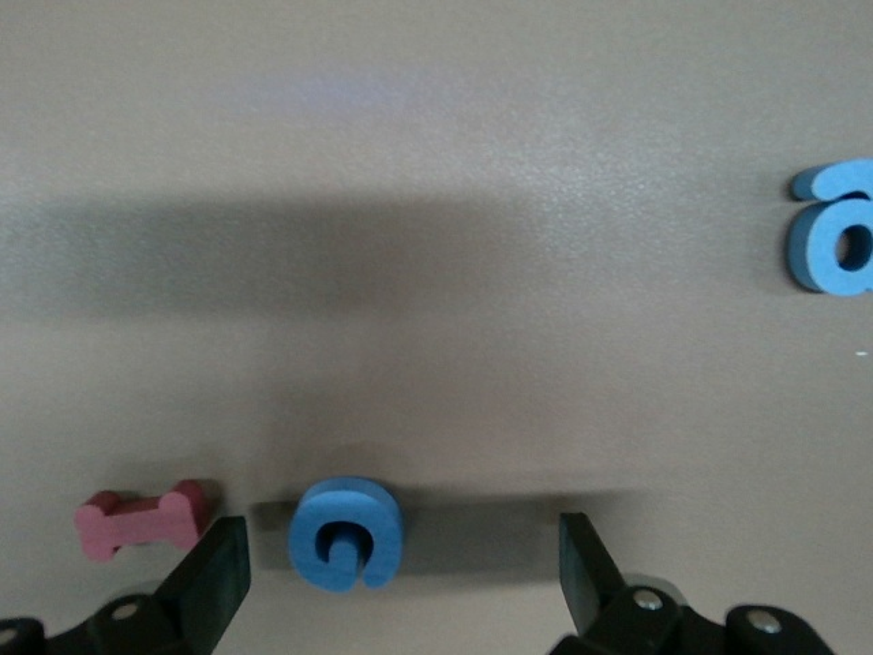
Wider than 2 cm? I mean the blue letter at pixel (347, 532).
yes
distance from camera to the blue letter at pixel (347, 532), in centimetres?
14.7 cm
